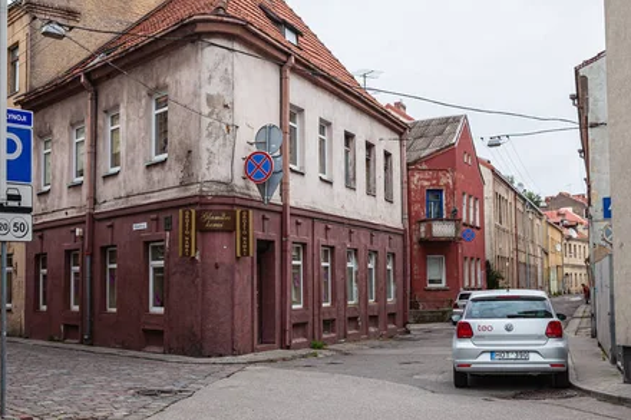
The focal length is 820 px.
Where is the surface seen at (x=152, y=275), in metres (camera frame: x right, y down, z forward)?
(-4.01, 1.63, 20.35)

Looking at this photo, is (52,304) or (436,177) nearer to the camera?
(52,304)

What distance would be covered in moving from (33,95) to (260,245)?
9940mm

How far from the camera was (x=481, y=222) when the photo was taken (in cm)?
4739

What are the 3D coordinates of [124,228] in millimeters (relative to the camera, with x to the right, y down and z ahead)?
(-4909, 477, 21176)

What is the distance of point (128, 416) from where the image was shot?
10260 mm

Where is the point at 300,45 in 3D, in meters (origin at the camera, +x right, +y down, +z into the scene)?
(-0.46, -5.00, 24.93)

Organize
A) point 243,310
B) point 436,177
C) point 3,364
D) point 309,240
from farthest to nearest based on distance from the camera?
point 436,177 > point 309,240 > point 243,310 > point 3,364

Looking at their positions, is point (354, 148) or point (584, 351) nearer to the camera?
point (584, 351)

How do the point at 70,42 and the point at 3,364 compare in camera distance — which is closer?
the point at 3,364

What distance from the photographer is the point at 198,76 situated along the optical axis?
62.0 feet

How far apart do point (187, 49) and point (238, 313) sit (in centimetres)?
629

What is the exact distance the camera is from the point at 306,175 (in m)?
22.3

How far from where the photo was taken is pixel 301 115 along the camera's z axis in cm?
2261

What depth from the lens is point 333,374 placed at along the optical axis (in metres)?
15.4

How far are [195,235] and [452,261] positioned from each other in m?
24.9

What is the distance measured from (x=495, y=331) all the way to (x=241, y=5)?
40.2ft

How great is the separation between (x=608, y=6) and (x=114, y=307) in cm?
1447

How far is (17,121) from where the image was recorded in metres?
9.69

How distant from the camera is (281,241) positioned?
813 inches

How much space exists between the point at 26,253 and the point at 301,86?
1074 cm

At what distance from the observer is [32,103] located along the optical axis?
25.8m

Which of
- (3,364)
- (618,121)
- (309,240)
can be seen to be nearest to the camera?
(3,364)
